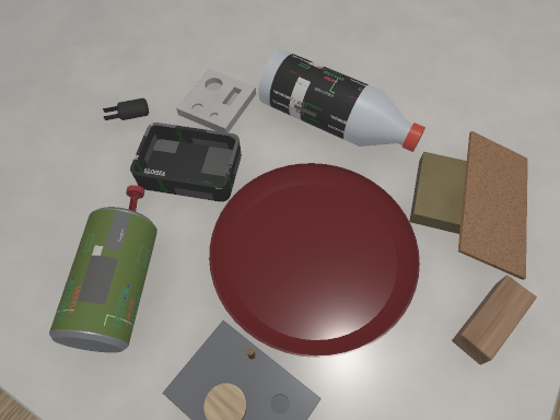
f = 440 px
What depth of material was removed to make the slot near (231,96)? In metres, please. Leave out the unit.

0.010

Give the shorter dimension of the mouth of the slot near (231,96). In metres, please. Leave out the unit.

0.011

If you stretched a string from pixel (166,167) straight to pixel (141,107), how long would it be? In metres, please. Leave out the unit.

0.089

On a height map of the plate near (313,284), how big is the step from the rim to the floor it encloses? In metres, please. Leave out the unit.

0.015

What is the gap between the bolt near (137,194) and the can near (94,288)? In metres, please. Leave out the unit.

0.020

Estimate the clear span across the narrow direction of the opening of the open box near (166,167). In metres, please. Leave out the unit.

0.065

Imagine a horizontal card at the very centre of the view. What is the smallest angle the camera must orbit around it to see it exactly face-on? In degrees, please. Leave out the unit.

29

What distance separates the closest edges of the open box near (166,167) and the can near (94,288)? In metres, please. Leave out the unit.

0.054

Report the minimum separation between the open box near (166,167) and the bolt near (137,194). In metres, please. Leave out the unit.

0.005

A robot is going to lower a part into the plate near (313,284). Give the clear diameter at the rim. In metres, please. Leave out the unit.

0.206

